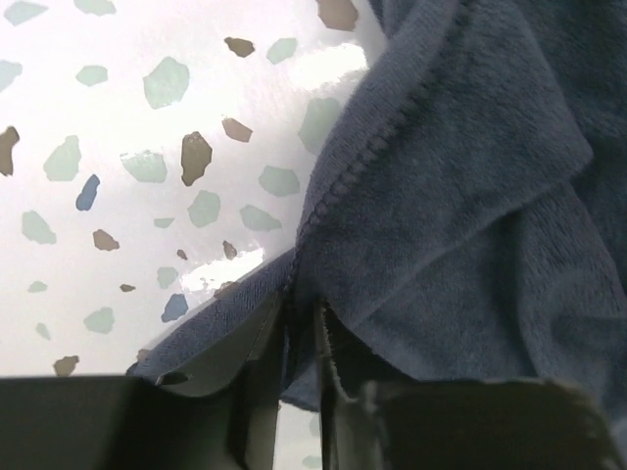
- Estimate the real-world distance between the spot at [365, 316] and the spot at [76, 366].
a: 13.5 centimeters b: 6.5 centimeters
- a
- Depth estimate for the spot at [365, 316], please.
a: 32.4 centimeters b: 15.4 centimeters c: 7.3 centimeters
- b
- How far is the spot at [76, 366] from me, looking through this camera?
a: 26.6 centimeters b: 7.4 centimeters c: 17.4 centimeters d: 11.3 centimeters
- c
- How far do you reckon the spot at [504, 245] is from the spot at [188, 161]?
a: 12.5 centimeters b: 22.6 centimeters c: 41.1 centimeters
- a
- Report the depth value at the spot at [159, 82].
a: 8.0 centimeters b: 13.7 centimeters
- b
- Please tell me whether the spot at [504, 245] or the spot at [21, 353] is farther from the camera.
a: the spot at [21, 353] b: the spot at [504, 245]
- a
